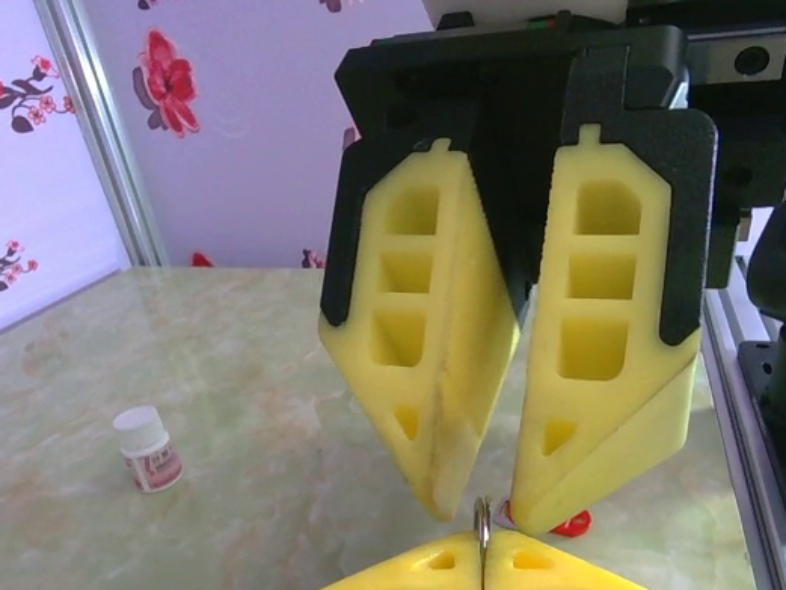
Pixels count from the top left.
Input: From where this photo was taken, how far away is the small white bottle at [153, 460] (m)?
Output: ~0.374 metres.
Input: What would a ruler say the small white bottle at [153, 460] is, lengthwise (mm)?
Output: ~56 millimetres.
